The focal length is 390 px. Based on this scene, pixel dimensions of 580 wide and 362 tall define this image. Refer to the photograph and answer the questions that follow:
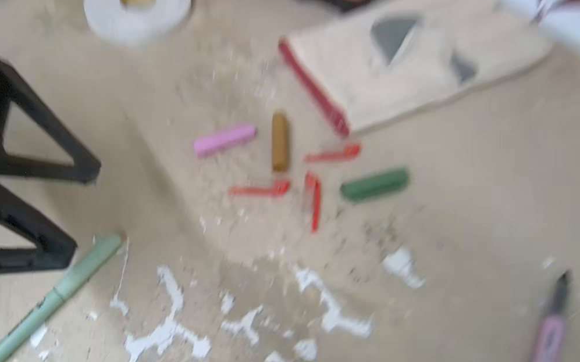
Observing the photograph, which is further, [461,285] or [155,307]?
[461,285]

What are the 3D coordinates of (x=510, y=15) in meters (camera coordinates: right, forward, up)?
(0.222, 0.486, 0.159)

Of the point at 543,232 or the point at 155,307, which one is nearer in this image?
the point at 155,307

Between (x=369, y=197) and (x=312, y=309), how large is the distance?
0.105 metres

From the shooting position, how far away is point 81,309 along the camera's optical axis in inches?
10.09

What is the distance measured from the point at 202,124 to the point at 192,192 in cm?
7.1

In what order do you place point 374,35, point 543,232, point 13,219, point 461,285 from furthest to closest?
point 374,35 → point 543,232 → point 461,285 → point 13,219

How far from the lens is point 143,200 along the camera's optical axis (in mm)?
313

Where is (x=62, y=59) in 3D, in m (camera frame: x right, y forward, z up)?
(-0.242, 0.387, 0.121)

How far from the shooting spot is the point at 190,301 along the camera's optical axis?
274 millimetres

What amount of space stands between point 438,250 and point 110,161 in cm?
27.9

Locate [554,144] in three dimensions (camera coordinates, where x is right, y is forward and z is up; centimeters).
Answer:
(22.7, 41.1, 2.7)

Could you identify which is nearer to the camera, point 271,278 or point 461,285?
point 271,278

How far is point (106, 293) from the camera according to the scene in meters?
0.266

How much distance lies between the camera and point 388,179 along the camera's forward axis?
34.8 centimetres

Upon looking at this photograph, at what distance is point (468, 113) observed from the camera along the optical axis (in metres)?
0.418

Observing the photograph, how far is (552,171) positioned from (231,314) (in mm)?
302

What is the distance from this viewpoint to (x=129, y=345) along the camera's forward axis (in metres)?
0.250

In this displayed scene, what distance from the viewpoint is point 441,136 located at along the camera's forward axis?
1.302 feet

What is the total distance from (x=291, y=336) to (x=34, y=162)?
0.202 metres

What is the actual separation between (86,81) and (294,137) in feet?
0.710

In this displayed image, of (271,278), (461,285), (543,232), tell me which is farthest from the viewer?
(543,232)

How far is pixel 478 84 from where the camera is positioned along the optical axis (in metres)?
0.433
